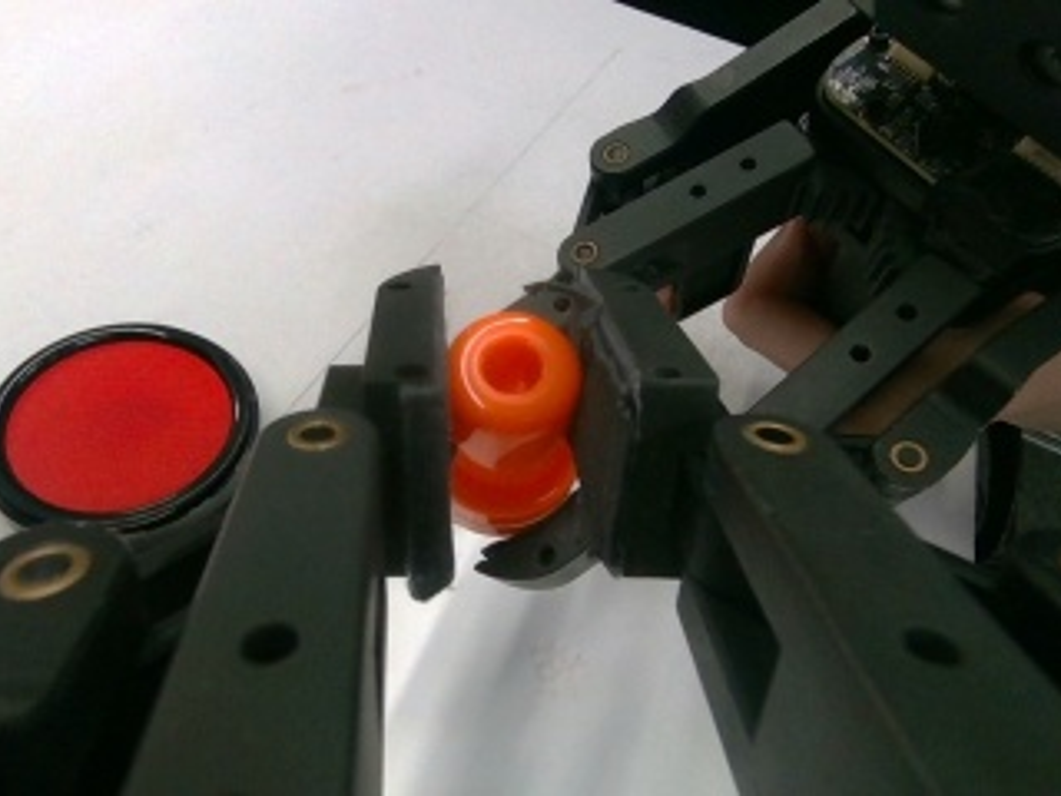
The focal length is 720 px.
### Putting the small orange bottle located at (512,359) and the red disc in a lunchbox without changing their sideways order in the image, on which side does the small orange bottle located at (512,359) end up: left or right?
right

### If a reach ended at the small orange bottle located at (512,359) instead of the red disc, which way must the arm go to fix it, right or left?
left

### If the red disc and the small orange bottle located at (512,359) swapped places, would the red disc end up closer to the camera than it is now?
yes

